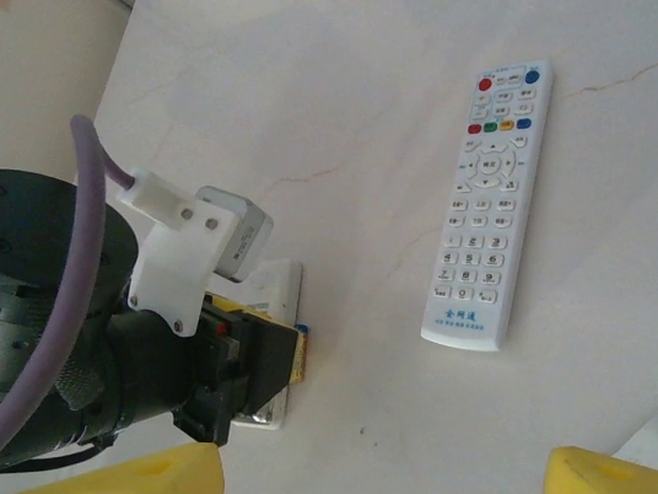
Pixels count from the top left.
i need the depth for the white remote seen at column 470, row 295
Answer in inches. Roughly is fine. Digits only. 11
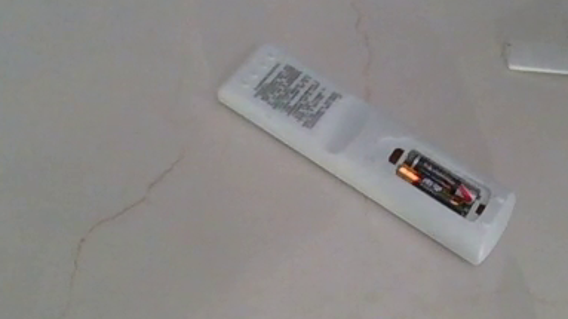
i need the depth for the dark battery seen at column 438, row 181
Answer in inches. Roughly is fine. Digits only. 13
